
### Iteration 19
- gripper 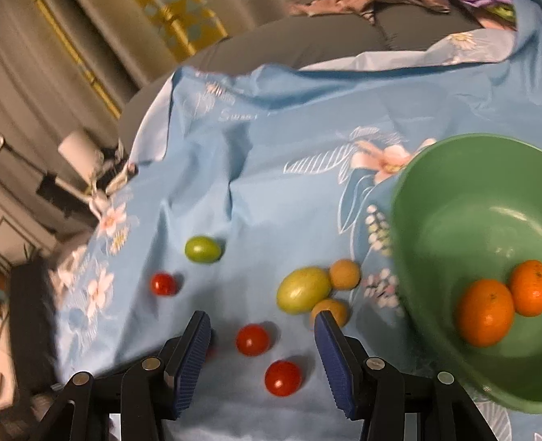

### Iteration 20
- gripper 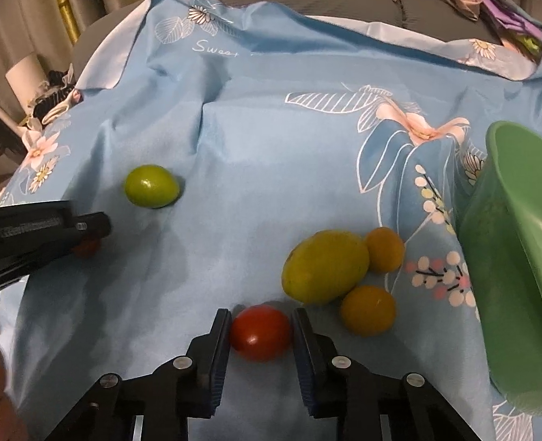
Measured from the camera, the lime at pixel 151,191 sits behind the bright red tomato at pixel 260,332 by 6.6 centimetres.
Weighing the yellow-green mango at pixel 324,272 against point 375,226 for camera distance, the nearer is the yellow-green mango at pixel 324,272.
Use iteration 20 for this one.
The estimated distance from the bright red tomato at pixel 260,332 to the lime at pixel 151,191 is 12.4 centimetres.
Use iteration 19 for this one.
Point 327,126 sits 38.1 centimetres from the camera.
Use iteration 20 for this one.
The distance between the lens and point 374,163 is 17.5 centimetres.
